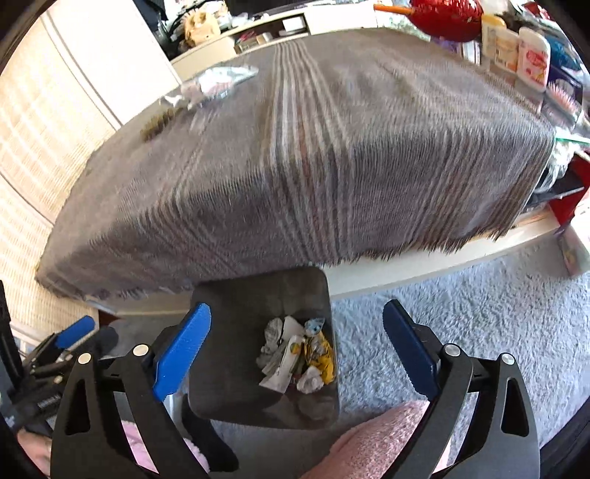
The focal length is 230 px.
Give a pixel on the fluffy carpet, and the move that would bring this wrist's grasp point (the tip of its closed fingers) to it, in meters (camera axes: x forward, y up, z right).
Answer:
(461, 313), offset (0.242, -0.116, 0.353)

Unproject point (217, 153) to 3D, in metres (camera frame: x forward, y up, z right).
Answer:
(0.170, 0.074, -0.064)

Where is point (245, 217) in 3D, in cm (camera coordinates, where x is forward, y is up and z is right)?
(17.4, 1.9, -3.9)

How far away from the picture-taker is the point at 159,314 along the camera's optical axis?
0.540 metres

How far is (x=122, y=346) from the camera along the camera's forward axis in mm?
538

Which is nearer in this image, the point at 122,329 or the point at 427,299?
the point at 427,299

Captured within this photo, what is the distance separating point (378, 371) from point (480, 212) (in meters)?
0.346

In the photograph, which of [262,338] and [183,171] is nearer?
[183,171]

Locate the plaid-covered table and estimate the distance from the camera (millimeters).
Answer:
[313,147], 138 millimeters

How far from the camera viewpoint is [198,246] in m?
0.205

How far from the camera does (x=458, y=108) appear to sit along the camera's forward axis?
0.124 meters

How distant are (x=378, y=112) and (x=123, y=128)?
0.709 m

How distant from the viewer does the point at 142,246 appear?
19.4 centimetres

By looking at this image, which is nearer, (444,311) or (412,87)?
(412,87)

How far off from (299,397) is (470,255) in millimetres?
444

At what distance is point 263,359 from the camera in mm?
405

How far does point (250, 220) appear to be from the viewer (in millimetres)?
177

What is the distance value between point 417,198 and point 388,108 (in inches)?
3.05

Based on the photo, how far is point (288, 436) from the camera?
345 millimetres

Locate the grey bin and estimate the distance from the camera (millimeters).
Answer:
[258,295], 278 millimeters
